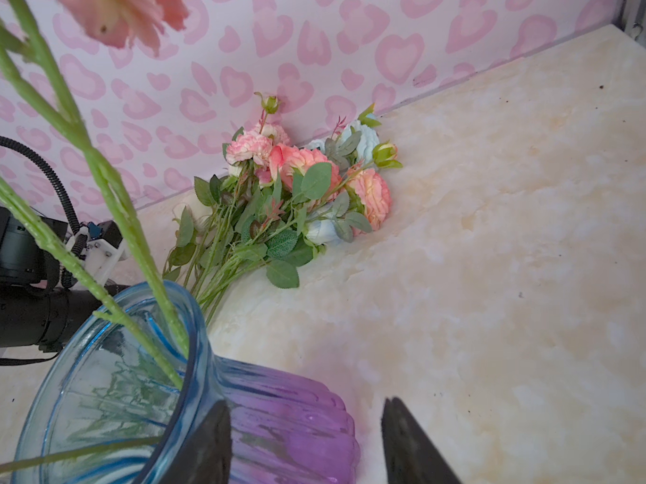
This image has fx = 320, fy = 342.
distance, fingertips to the vase seen at (107, 396):
12.9 cm
end effector to the pink rose seen at (368, 184) axial:
28.5 cm
the pink rose seen at (368, 184) side-to-side offset from the gripper axis:
right by 7.7 cm
